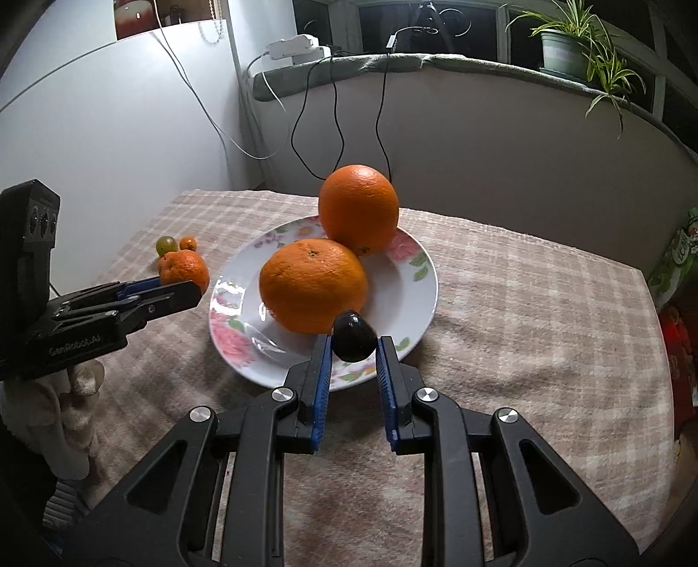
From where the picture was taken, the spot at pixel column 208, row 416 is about 6.2 cm away.
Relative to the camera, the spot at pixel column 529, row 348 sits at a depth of 17.1 cm.
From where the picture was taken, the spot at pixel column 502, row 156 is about 44.4 cm away.
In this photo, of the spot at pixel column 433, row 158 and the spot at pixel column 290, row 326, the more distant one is the spot at pixel column 433, row 158.
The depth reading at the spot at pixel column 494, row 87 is 35.5 cm.
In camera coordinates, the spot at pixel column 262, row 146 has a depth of 66.0 cm.
